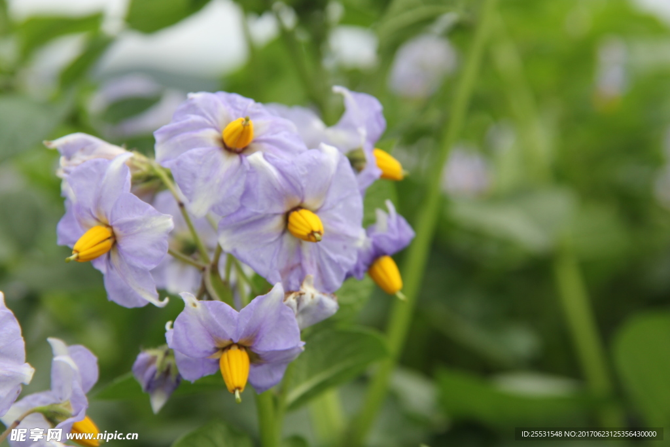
Compute the norm of the vector from the drooping flower located at <114, 231> to the flower cluster located at <233, 229>. Use cm. Use a full sentence. A straight line from the drooping flower located at <114, 231> to the flower cluster located at <233, 229> would be 2.3 centimetres long.
depth of the yellow anther cone located at <235, 369>
Use cm. Use a full sentence. The range from the camera to the yellow anther cone located at <235, 369> is 15.6 centimetres.
Need the farther of the flower cluster located at <233, 229> and the green stem located at <584, 332> from the camera. Use a full sentence. Measured from the camera, the farther of the flower cluster located at <233, 229> and the green stem located at <584, 332> is the green stem.
distance from the green stem located at <584, 332> to the yellow anther cone located at <235, 369> in cm? Use a full sentence. The actual distance between the green stem located at <584, 332> and the yellow anther cone located at <235, 369> is close to 17.4 centimetres.
